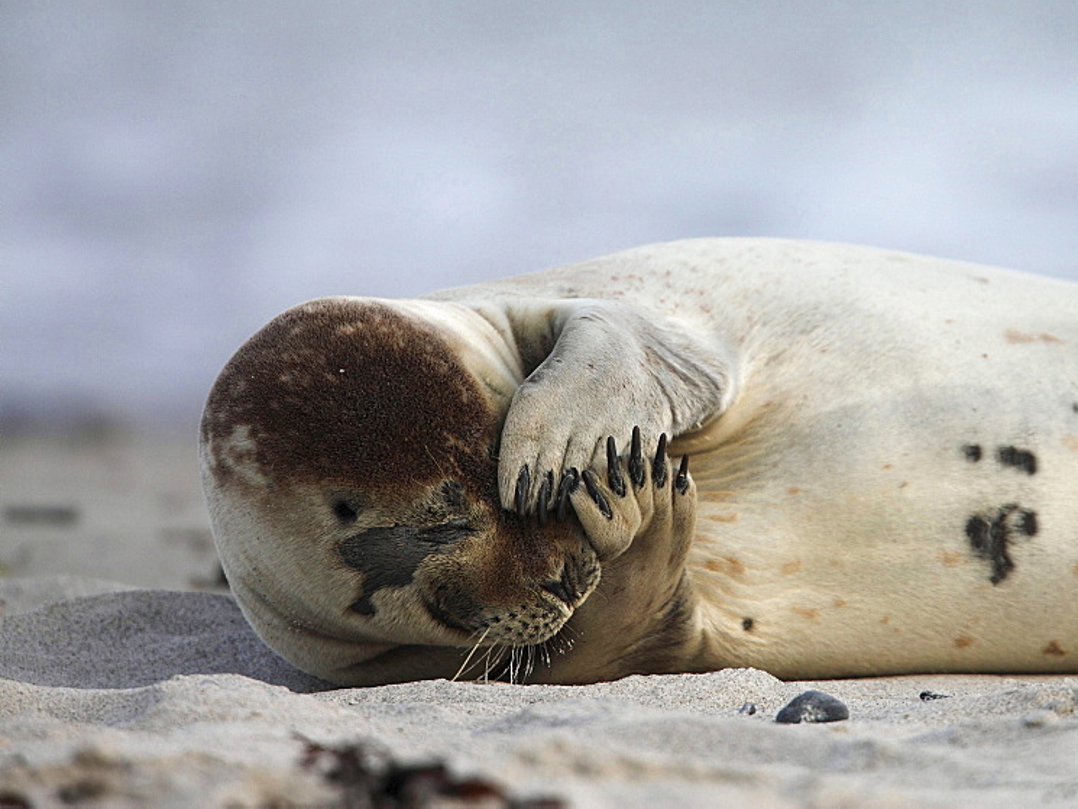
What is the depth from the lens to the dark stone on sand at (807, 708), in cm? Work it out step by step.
Edges: (776, 714), (849, 712)
True span across the line of sight ≈ 4.1 cm
Apparent span = sqrt((849 - 776)^2 + (714 - 712)^2) = 73 px
Focal length ≈ 19330 px
Depth = focal length * true span / apparent span = 19330 * 4.1 / 73 = 1085.7 cm
